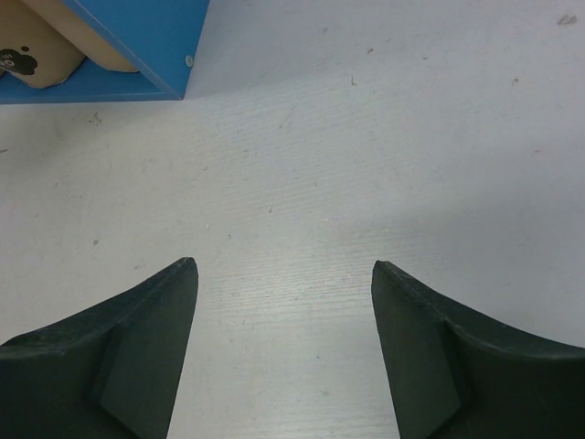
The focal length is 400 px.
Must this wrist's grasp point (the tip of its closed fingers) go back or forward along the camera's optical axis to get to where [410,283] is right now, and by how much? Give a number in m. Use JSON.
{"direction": "back", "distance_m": 0.034}

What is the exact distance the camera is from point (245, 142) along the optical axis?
32.3cm

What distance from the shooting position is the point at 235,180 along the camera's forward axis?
0.316 meters

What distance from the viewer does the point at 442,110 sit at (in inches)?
10.84

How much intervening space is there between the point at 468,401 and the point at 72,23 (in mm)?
375

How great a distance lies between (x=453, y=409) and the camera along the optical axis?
0.076 m

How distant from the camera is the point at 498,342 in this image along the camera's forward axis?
74 millimetres

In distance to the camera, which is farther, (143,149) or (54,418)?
(143,149)

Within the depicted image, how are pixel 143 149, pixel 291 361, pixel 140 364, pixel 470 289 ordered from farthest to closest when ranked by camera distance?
1. pixel 143 149
2. pixel 291 361
3. pixel 470 289
4. pixel 140 364

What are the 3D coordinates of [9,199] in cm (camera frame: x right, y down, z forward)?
(-28.8, -2.0, 39.9)

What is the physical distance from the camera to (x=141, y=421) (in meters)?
0.093

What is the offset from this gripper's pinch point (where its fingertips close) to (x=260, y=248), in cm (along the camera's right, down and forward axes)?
(-2.0, 0.3, 14.4)

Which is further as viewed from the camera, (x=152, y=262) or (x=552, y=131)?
(x=152, y=262)

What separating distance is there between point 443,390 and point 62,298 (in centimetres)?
35.1

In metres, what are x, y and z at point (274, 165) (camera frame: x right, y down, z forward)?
(-0.014, -0.041, 0.308)

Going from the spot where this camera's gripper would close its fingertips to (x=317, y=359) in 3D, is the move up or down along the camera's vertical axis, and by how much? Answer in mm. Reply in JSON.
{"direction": "down", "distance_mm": 74}

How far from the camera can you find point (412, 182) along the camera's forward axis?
0.882ft

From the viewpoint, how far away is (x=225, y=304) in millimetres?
291

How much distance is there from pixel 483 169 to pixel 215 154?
20.3 centimetres

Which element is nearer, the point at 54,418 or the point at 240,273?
the point at 54,418

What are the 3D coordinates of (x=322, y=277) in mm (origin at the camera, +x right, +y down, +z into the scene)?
(20, 40, 273)

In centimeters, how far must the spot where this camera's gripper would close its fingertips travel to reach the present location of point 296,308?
13.1

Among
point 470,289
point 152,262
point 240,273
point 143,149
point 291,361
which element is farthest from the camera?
point 143,149

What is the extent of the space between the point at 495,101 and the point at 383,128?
7.5 centimetres

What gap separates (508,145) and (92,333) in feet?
0.857

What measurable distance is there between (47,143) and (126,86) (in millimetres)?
112

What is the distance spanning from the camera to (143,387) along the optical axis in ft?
0.308
